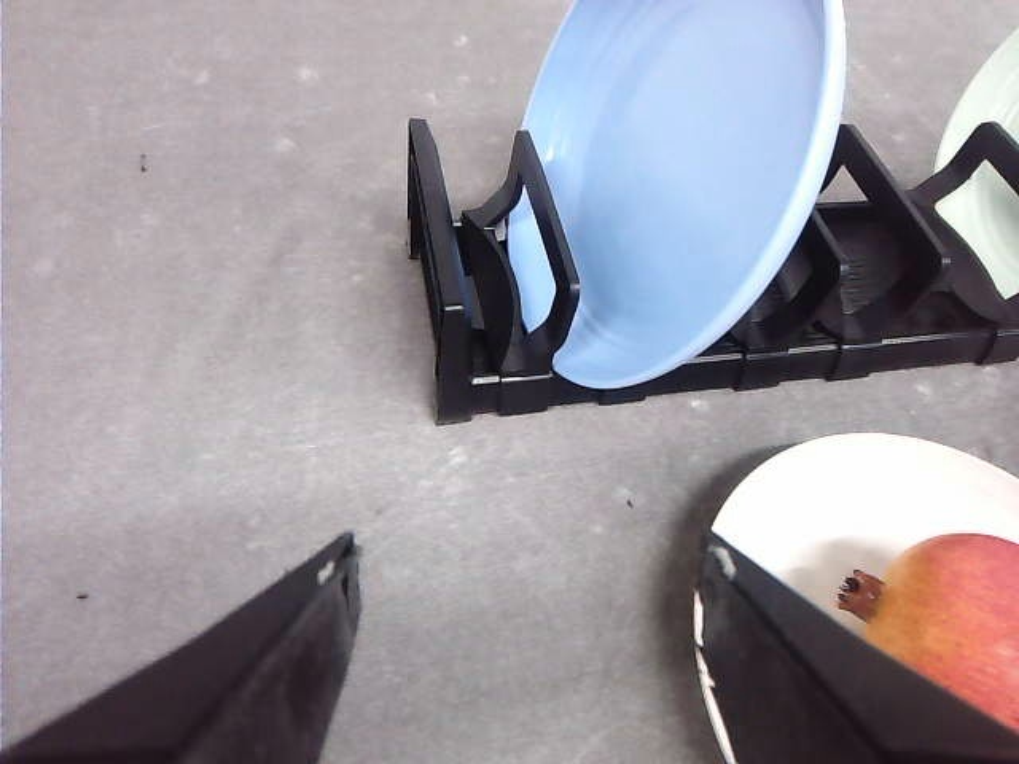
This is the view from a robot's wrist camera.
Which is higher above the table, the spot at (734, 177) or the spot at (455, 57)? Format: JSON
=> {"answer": "spot at (734, 177)"}
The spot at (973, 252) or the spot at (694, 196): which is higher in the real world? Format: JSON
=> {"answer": "spot at (694, 196)"}
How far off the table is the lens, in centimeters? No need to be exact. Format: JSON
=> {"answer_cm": 29}
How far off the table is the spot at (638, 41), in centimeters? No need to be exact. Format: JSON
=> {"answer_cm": 11}
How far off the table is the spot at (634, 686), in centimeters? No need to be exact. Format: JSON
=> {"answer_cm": 0}
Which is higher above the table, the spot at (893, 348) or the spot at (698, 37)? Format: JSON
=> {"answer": "spot at (698, 37)"}
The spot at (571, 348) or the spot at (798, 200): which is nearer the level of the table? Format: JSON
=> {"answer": "spot at (571, 348)"}
